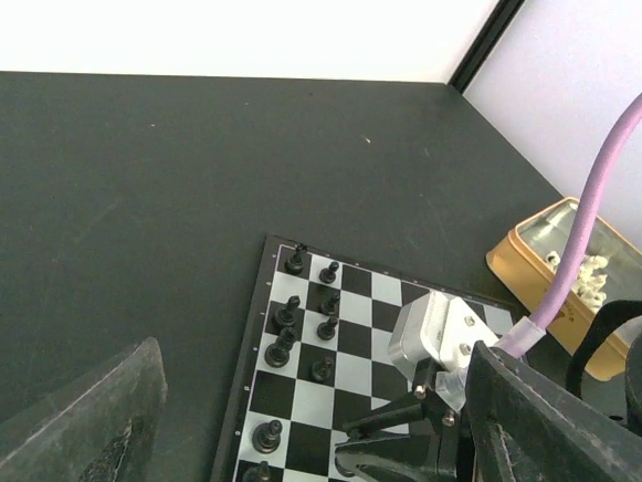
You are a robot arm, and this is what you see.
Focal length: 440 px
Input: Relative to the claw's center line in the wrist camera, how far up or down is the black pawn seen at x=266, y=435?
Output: Down by 7.1 inches.
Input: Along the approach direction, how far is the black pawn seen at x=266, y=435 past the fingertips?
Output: 4.9 inches.
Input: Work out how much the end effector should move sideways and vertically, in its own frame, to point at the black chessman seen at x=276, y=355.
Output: Left by 1.3 inches, then down by 6.4 inches.
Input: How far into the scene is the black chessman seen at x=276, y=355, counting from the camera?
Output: 12.9 inches.
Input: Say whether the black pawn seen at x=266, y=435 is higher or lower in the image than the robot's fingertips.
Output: Lower.
